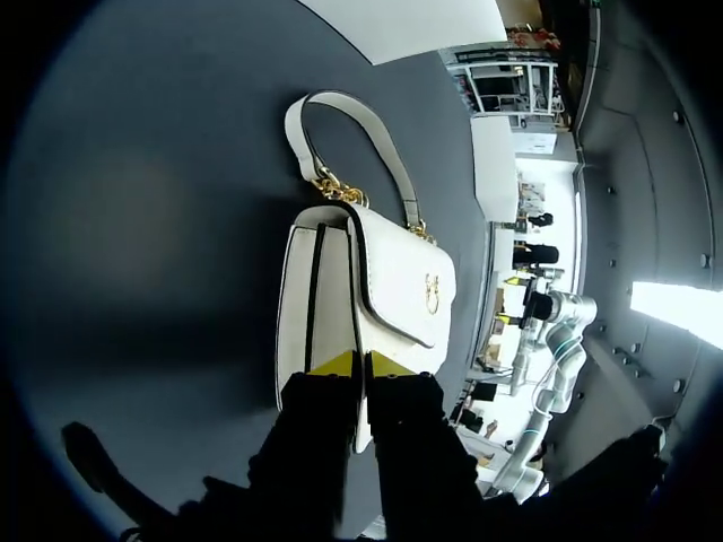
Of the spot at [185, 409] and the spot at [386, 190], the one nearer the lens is the spot at [185, 409].
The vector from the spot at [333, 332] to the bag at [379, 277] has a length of 0.038 m.
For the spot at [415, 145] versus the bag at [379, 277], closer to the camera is the bag at [379, 277].
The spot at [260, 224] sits 0.128 m from the camera.
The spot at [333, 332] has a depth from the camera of 0.123 m.
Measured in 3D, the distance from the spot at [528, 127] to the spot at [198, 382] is 5.092 m.
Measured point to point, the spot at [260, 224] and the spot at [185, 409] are 0.119 m apart.
